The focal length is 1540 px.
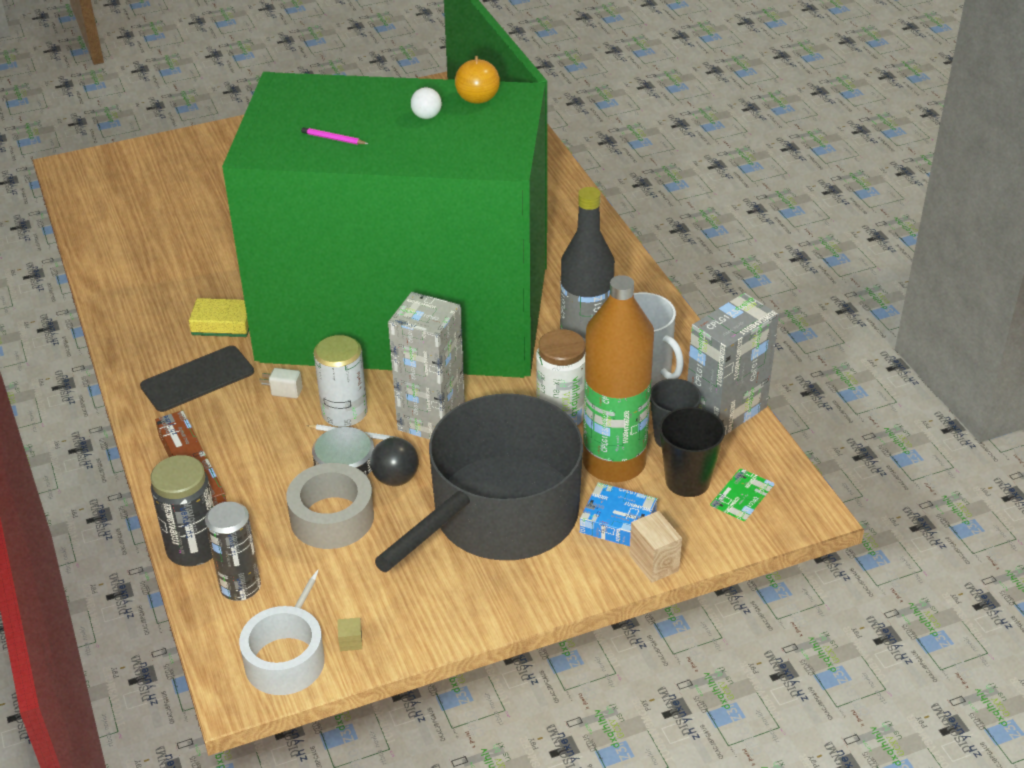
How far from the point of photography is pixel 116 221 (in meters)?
2.572

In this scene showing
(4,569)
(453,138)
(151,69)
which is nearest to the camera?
(4,569)

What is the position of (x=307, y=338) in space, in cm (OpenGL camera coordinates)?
(-30.0, 6.7, -225.3)

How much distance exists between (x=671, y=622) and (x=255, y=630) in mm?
1395

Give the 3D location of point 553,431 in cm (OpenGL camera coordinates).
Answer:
(5.6, -6.4, -207.3)

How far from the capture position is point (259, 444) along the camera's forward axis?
2.164 m

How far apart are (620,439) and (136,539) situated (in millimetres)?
1580

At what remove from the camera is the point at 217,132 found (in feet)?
9.100

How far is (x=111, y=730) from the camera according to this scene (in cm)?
291.6

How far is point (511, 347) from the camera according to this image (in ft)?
7.301

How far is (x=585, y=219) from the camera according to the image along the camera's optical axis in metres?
2.102

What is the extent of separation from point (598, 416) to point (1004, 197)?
4.882 ft

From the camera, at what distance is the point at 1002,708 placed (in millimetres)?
2927

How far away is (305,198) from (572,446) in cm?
49.4

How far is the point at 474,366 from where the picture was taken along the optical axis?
2.257 meters

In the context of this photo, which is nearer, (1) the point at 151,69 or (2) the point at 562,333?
(2) the point at 562,333

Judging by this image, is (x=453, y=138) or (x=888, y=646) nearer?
(x=453, y=138)
